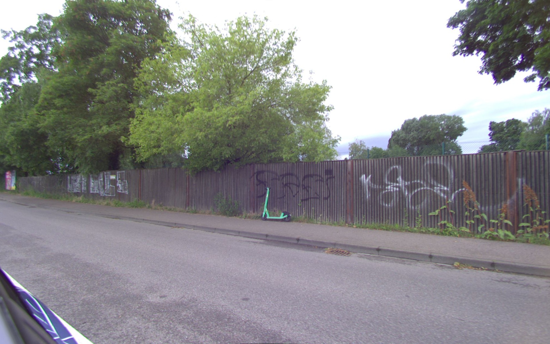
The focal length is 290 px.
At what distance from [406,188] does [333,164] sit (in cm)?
236

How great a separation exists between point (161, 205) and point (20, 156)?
45.4 ft

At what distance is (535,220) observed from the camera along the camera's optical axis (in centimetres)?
658

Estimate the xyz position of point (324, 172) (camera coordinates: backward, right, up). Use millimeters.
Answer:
(-9689, 1812, -32)

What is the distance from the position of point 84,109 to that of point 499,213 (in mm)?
18225

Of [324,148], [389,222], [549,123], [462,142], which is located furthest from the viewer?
[549,123]

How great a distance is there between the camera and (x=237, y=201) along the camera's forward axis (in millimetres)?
11340

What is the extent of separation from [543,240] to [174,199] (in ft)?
43.8

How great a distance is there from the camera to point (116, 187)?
17293mm

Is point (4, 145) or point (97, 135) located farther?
point (4, 145)

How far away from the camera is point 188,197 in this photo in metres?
13.7

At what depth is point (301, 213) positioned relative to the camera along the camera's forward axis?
10.1 metres

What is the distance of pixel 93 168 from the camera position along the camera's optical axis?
18.7 meters

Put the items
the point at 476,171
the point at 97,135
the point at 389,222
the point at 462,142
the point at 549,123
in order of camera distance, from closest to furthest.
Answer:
1. the point at 476,171
2. the point at 389,222
3. the point at 462,142
4. the point at 97,135
5. the point at 549,123

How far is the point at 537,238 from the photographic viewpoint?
641 centimetres

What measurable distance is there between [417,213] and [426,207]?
10.7 inches

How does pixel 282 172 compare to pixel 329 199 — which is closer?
pixel 329 199

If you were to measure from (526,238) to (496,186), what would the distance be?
4.20 feet

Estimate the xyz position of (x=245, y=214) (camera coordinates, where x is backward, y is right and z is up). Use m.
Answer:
(-11.08, -0.97, -1.65)

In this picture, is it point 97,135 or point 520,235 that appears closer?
point 520,235

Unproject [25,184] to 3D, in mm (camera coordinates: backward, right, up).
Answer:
(-32405, -27816, -1453)

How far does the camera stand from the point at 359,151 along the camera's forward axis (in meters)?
14.4

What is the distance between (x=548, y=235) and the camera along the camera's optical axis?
249 inches
